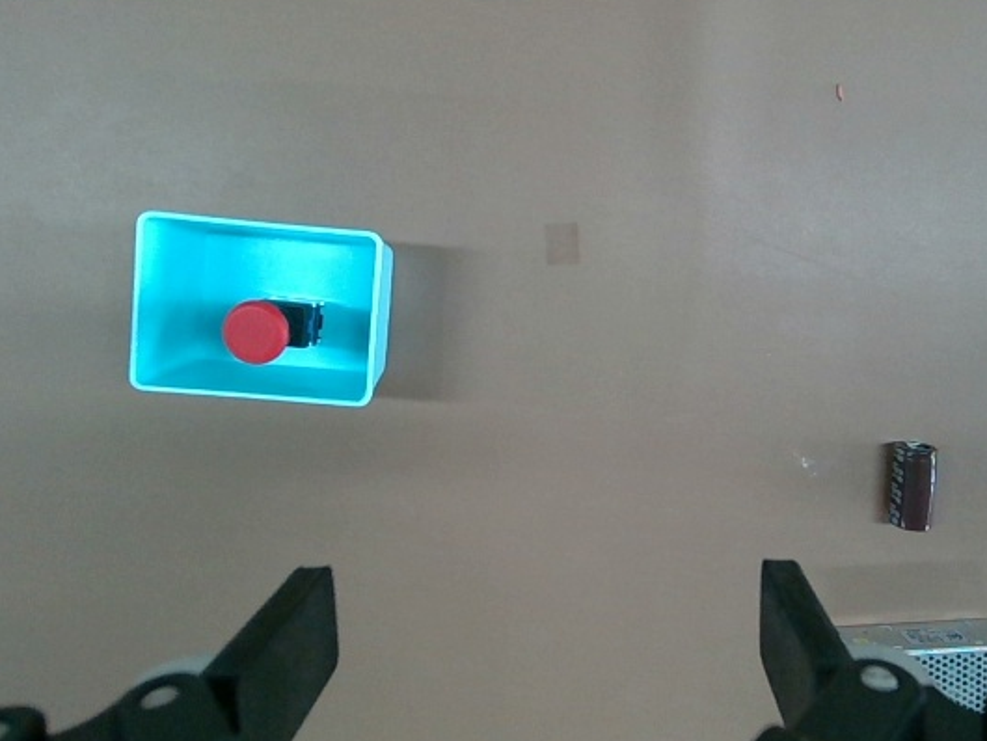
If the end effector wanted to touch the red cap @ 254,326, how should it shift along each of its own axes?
Left 19.5 centimetres, up 2.8 centimetres, forward 26.7 centimetres.
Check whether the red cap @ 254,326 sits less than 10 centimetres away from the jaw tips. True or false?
False.
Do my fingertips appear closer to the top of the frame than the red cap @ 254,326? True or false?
False.
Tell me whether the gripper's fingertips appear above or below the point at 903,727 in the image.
Above.
